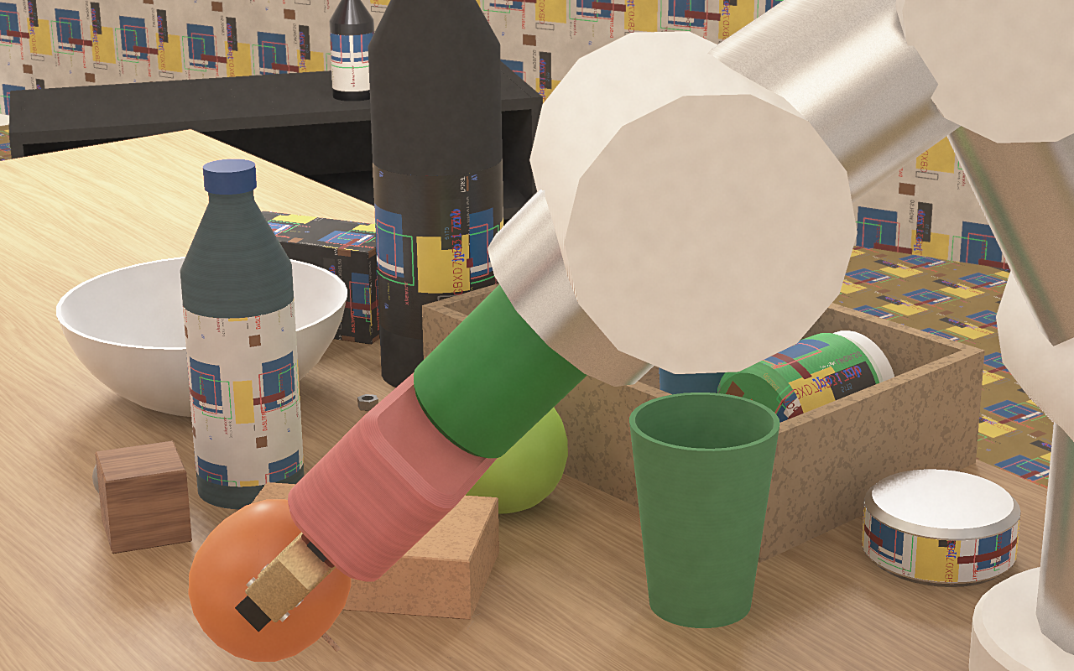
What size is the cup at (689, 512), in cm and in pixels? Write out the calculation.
Physical size ≈ 12.3 cm
Endpoints: (672, 623), (709, 392)
Size in pixels = √((709 − 672)² + (623 − 392)²) = 234 px
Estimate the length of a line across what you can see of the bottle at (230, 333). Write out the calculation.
Physical size ≈ 6.3 cm
Endpoints: (185, 337), (295, 329)
Size in pixels = √((295 − 185)² + (337 − 329)²) = 110 px
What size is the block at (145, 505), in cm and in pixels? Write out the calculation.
Physical size ≈ 6.0 cm
Endpoints: (137, 446), (151, 547)
Size in pixels = √((151 − 137)² + (547 − 446)²) = 102 px
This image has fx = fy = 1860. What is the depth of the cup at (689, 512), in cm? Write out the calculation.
Depth = focal length × physical size ÷ size in pixels = 1860 × 12.3 ÷ 234 = 97.8 cm
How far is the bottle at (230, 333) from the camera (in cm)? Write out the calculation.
Depth = focal length × physical size ÷ size in pixels = 1860 × 6.3 ÷ 110 = 106.5 cm
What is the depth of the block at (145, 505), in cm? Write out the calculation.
Depth = focal length × physical size ÷ size in pixels = 1860 × 6.0 ÷ 102 = 109.4 cm
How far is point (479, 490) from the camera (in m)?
1.063
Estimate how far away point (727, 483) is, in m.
0.928
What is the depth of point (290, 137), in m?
3.022
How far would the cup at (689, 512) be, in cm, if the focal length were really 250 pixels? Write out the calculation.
Depth = focal length × physical size ÷ size in pixels = 250 × 12.3 ÷ 234 = 13.1 cm
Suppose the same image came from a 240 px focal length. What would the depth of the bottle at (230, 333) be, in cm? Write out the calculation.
Depth = focal length × physical size ÷ size in pixels = 240 × 6.3 ÷ 110 = 13.7 cm
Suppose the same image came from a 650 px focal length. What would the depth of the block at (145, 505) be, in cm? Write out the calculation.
Depth = focal length × physical size ÷ size in pixels = 650 × 6.0 ÷ 102 = 38.2 cm
